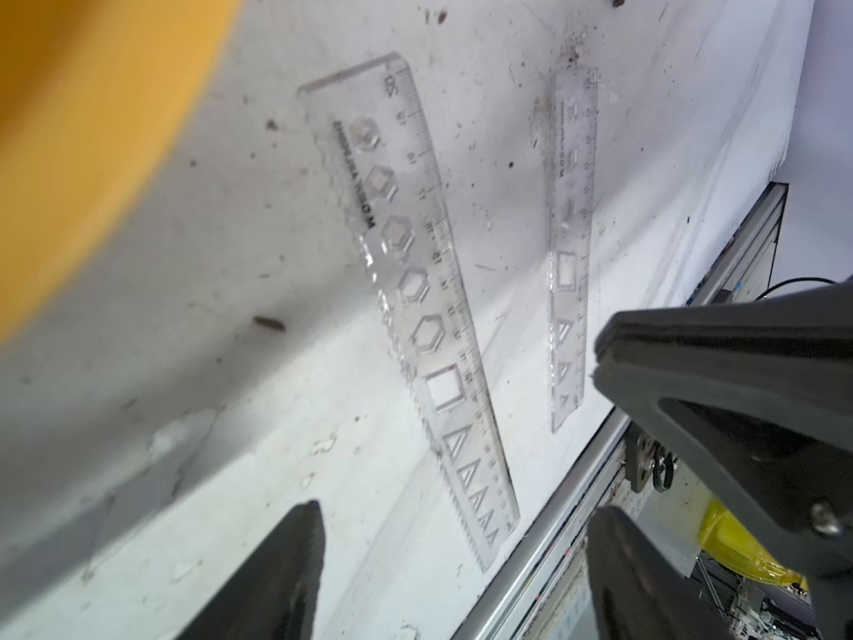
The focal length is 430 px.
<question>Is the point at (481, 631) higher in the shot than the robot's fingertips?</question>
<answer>No.</answer>
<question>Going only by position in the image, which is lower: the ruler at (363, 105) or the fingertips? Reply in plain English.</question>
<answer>In the image, the fingertips appear lower than the ruler at (363, 105).</answer>
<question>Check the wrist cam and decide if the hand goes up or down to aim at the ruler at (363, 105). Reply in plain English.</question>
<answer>Up, as the camera sees it.</answer>
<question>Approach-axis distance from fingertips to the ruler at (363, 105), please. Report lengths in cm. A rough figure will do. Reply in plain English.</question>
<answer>Roughly 5 cm.</answer>
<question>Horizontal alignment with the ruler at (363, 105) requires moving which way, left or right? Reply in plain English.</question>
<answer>Left, no doubt.</answer>
